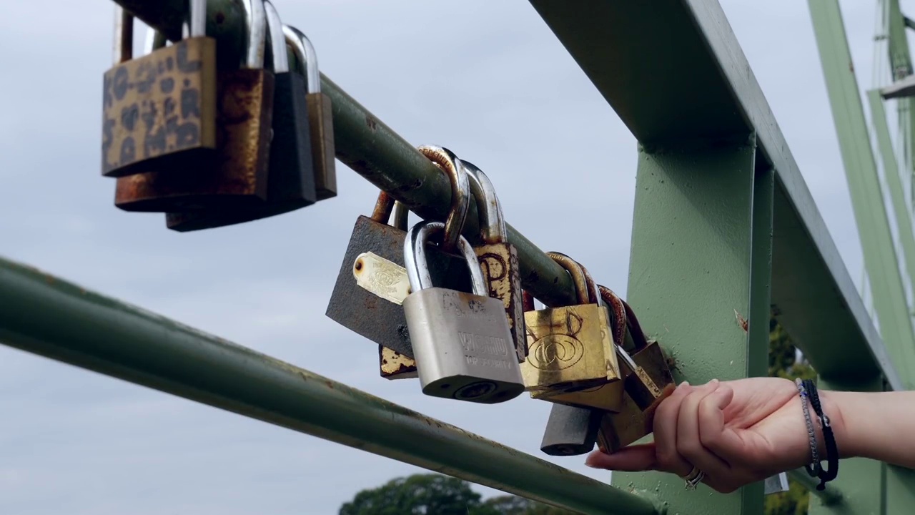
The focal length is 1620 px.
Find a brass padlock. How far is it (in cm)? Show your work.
Position in the image: (497, 254)
Edges: (471, 163), (522, 361)
Span in pixels = sqrt((522 - 471)^2 + (361 - 163)^2) = 204 px
Actual span ≈ 9.0 cm
Depth = focal length * actual span / span in pixels = 1620 * 9.0 / 204 = 71.5 cm
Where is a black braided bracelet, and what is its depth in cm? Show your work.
Position in the image: (826, 437)
Edges: (813, 381), (831, 480)
Span in pixels = sqrt((831 - 813)^2 + (480 - 381)^2) = 101 px
Actual span ≈ 5.6 cm
Depth = focal length * actual span / span in pixels = 1620 * 5.6 / 101 = 89.8 cm
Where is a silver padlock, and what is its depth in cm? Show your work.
Position in the image: (457, 330)
Edges: (412, 227), (490, 403)
Span in pixels = sqrt((490 - 412)^2 + (403 - 227)^2) = 193 px
Actual span ≈ 7.6 cm
Depth = focal length * actual span / span in pixels = 1620 * 7.6 / 193 = 63.8 cm
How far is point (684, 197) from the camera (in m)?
1.055
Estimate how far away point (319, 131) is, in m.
0.564
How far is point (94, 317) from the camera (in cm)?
51.6
